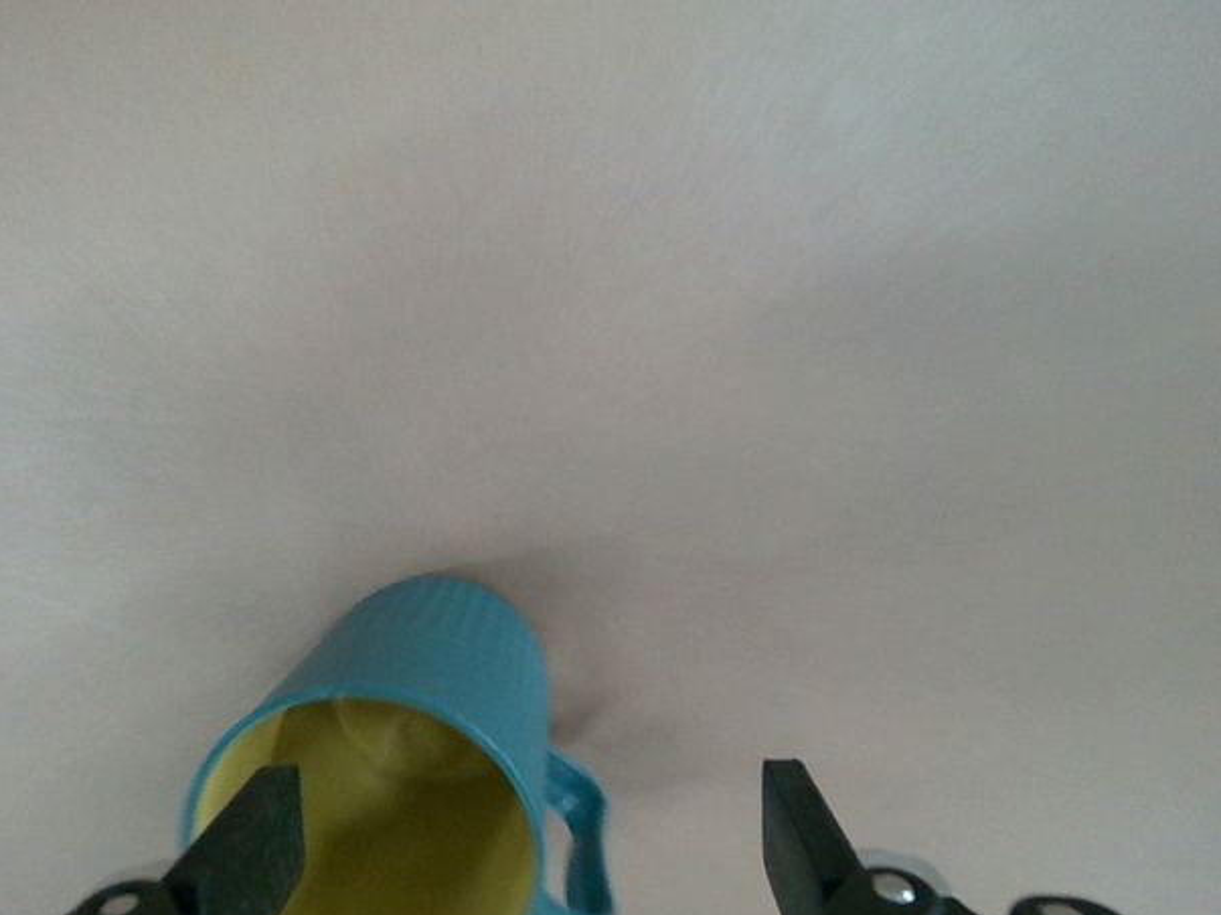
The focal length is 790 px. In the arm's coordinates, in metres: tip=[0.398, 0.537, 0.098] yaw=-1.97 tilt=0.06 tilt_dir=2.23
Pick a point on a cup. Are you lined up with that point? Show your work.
Cup: pixel (450, 879)
Spot straight below the gripper: (557, 615)
Offset right in the image: about -0.031 m
Offset up in the image: about -0.063 m
Image right, in the arm's axes = (cos(yaw), sin(yaw)) = (cos(-1.97), sin(-1.97)) = (-0.389, -0.921)
Image up, in the arm's axes = (-sin(yaw), cos(yaw)) = (0.921, -0.389)
Move = offset right * image right + offset up * image up = -0.031 * (-0.389, -0.921) + (-0.063) * (0.921, -0.389) = (-0.046, 0.053) m
Target = tip + move = (0.398, 0.537) + (-0.046, 0.053) = (0.352, 0.590) m
Distance to move = sqrt((-0.046)^2 + 0.053^2) = 0.070 m
Lined up (within 0.02 m)? 0.070 >= 0.02, so no
